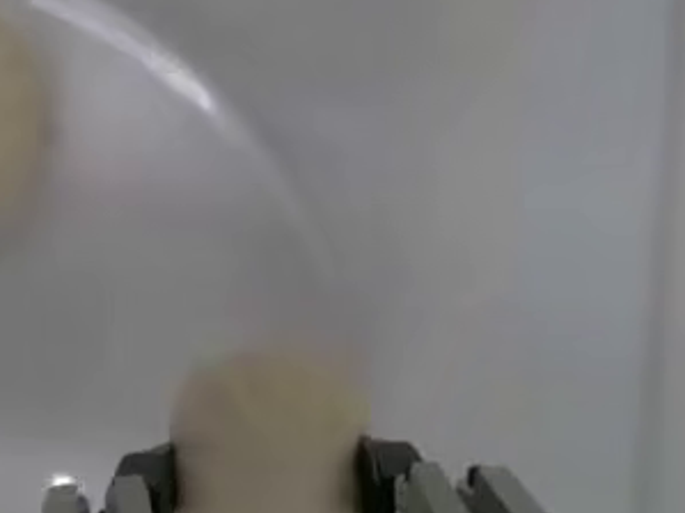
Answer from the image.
At what distance from the camera does pixel (14,399) appear?
Answer: approx. 25.8cm
How far is pixel (512,310) from where the picture was taken?
Answer: approx. 37.1cm
Is it the case that pixel (301,95) is closer to the camera than pixel (534,291)? Yes or no?
Answer: yes
depth from camera for pixel (397,218)
Answer: approx. 34.5cm
What's the z-distance of pixel (95,95) from the camera?
Answer: approx. 27.3cm
What is the depth value of pixel (140,182)?
Answer: approx. 28.3cm
Please estimate how far pixel (95,95) lies from pixel (140,182).
Answer: approx. 3.6cm
Find the distance between pixel (301,95) and pixel (512,310).
Answer: approx. 14.2cm
